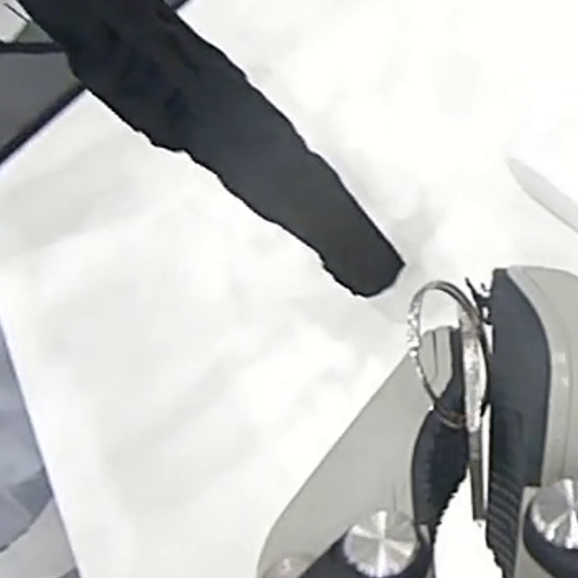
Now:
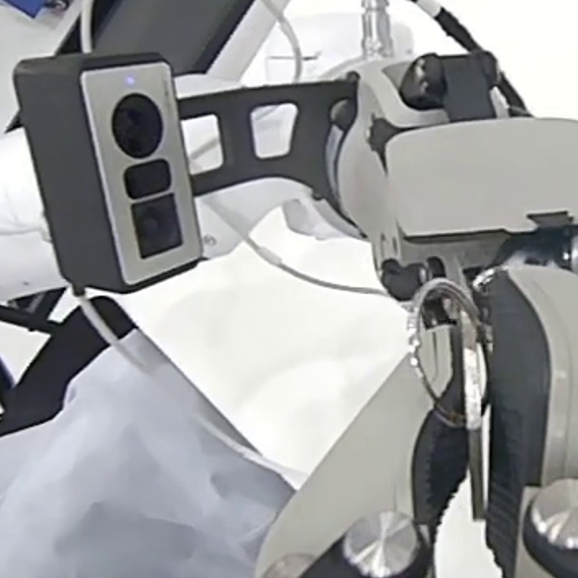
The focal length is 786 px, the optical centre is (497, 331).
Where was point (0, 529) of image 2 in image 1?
out of view
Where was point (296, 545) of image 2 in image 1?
on the gripper
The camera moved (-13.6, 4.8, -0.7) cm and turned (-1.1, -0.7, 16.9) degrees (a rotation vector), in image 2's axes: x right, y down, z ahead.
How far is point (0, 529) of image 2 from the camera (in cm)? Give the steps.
In image 1: out of view, so can't triangulate
Depth: about 67.6 cm
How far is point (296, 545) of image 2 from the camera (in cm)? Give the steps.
In image 1: it moves with the camera, so can't triangulate
Depth: about 8.9 cm
